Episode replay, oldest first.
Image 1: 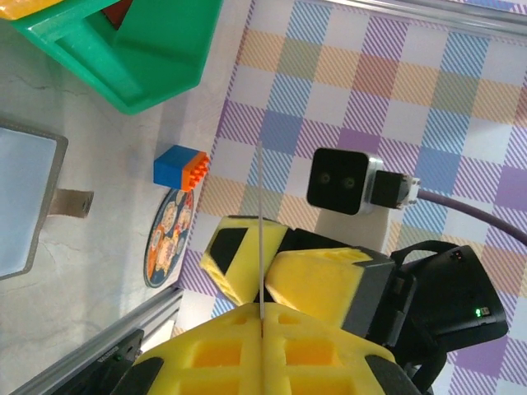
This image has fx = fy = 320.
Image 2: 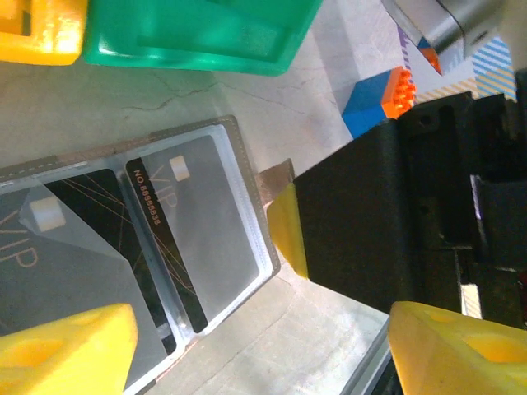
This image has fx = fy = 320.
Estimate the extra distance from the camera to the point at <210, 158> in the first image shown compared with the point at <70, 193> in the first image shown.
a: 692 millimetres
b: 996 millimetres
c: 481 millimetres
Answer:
c
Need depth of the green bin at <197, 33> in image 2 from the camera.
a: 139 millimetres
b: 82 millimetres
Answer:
a
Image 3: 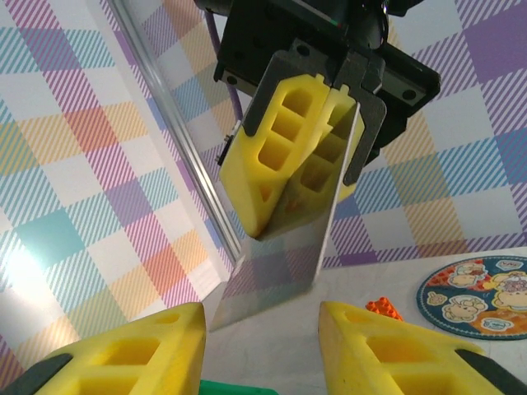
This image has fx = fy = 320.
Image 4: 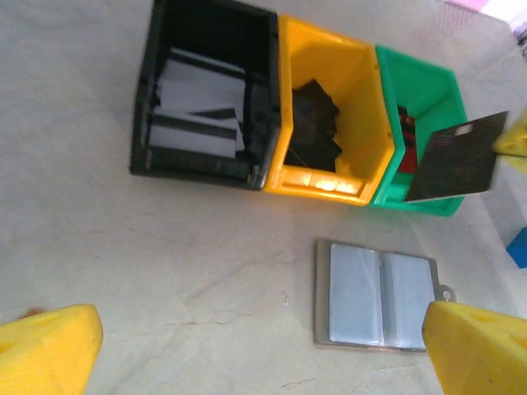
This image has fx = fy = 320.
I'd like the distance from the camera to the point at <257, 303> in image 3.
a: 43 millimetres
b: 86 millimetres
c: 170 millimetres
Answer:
b
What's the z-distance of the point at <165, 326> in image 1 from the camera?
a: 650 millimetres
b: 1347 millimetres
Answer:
a
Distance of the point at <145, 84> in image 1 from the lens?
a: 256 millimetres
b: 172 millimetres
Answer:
a
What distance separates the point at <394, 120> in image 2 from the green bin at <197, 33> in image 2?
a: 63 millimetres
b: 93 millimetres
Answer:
b
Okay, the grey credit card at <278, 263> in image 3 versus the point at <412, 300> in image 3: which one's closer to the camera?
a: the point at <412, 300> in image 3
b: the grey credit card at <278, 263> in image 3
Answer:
b
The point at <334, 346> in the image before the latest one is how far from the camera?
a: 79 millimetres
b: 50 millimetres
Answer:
a
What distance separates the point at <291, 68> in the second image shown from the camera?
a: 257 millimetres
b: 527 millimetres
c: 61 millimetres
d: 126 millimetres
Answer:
a
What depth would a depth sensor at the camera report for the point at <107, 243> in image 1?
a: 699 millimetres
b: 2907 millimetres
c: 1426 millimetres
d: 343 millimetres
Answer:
d
